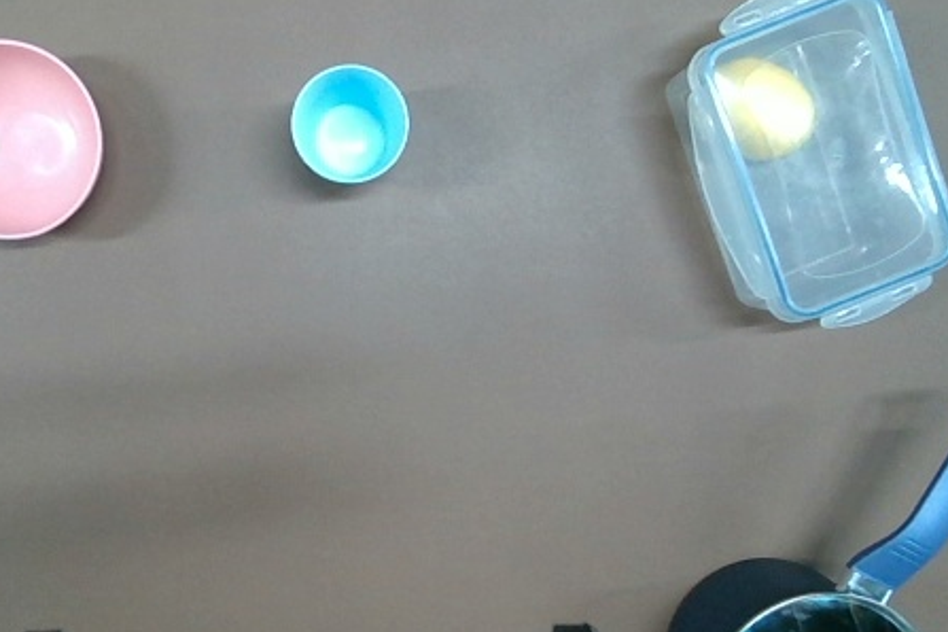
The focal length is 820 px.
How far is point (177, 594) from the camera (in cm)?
64.8
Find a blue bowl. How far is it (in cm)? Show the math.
Location: (350, 117)
Edges: (349, 64), (349, 183)
Span in the image = 183 - 64 = 119 px
Real span ≈ 8.8 cm
Distance from the camera = focal length × real span / span in the image = 820 × 8.8 / 119 = 60.6 cm
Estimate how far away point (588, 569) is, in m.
0.653
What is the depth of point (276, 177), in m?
0.617
